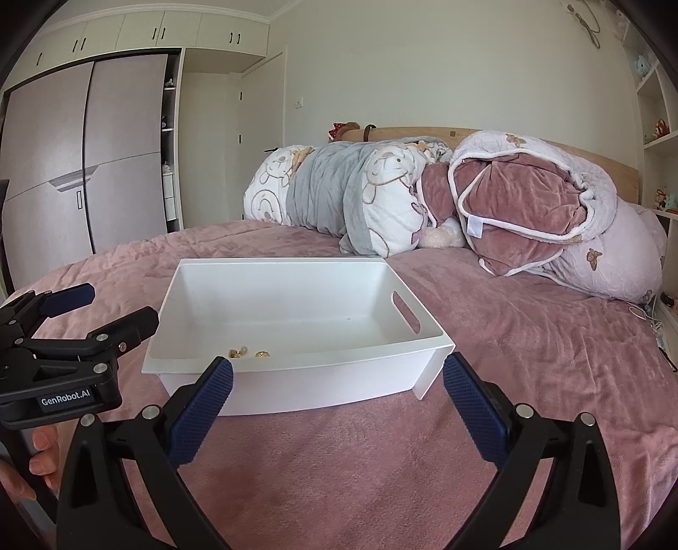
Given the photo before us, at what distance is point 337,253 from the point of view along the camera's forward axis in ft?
2.680

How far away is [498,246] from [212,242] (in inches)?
38.77

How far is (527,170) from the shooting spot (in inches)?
22.59

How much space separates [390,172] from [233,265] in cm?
51.8

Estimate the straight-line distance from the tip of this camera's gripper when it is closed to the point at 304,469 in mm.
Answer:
159

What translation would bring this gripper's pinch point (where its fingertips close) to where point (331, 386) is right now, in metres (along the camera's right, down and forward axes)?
(-0.009, 0.067, 0.113)

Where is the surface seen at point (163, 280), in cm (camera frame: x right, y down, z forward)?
(-47.2, -0.3, 58.7)

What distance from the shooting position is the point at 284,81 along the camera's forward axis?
1773 mm

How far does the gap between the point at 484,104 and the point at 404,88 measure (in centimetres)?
49.6

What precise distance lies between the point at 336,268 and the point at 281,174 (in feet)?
3.074

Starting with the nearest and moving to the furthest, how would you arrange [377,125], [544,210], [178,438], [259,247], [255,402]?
1. [178,438]
2. [255,402]
3. [544,210]
4. [259,247]
5. [377,125]

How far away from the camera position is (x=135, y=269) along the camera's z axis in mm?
638

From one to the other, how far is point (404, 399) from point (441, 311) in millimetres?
214

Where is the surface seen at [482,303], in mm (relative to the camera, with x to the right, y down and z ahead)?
(318, 48, 515)

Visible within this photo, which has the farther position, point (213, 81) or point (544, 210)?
point (213, 81)

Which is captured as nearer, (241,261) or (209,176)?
(241,261)

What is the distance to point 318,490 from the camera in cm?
17.8

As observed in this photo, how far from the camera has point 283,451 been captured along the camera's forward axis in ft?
0.696

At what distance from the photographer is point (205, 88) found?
1947 millimetres

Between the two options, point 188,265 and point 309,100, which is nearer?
point 188,265

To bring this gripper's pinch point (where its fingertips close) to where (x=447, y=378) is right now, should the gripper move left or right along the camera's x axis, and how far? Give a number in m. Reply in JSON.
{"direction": "right", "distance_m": 0.048}

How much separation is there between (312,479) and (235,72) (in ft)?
11.221

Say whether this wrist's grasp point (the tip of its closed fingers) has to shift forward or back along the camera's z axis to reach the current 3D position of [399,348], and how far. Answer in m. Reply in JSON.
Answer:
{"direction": "forward", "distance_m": 0.099}

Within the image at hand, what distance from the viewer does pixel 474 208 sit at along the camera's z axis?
0.669 meters

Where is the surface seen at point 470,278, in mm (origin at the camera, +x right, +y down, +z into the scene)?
(327, -9, 589)

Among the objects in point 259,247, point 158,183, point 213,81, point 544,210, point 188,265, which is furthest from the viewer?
point 213,81

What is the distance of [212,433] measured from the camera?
0.208 m
